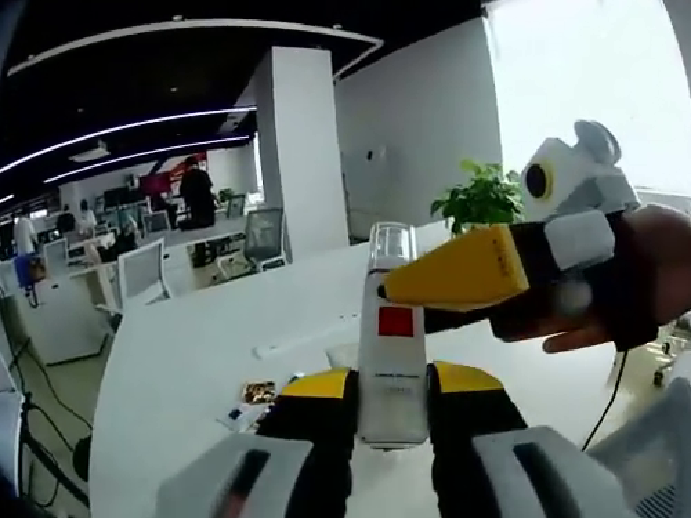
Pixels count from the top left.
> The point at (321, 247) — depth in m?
3.2
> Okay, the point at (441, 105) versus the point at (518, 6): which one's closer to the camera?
point at (518, 6)
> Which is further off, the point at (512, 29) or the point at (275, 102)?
point at (275, 102)
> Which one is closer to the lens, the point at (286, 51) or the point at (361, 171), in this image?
point at (286, 51)
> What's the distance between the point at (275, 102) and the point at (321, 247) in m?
1.6
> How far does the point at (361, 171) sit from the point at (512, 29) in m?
2.6
